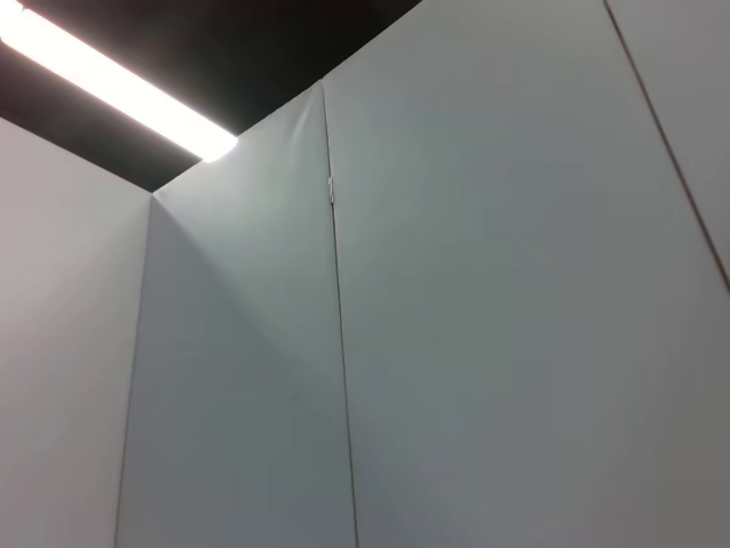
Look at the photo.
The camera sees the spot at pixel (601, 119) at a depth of 66 cm.
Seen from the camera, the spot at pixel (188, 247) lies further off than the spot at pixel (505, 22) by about 28 cm.
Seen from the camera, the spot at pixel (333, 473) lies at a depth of 72 cm.
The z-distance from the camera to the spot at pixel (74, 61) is 238 cm.
